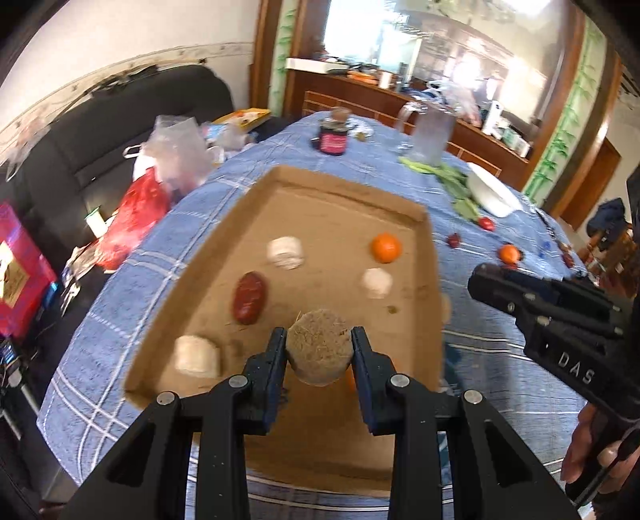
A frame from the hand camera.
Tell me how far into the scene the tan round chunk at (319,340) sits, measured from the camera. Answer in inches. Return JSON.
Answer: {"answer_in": 4.1}
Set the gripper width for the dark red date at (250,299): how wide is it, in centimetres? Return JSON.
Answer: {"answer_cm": 2.5}
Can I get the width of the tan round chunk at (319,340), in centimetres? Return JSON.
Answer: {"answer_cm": 2.8}
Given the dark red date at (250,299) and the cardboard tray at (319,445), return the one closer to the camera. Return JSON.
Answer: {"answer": "cardboard tray"}
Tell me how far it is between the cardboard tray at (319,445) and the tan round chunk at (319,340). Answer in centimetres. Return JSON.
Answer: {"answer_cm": 10.1}
